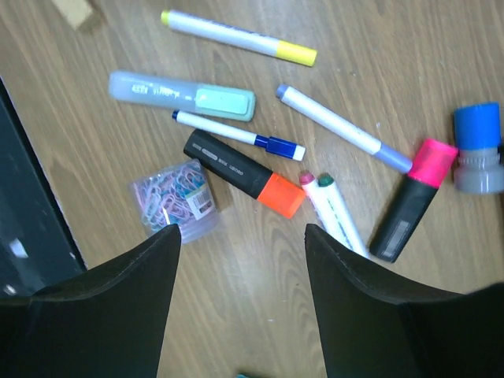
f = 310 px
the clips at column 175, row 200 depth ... 227 millimetres.
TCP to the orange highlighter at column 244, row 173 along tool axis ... 90 millimetres.
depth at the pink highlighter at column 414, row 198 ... 244 millimetres.
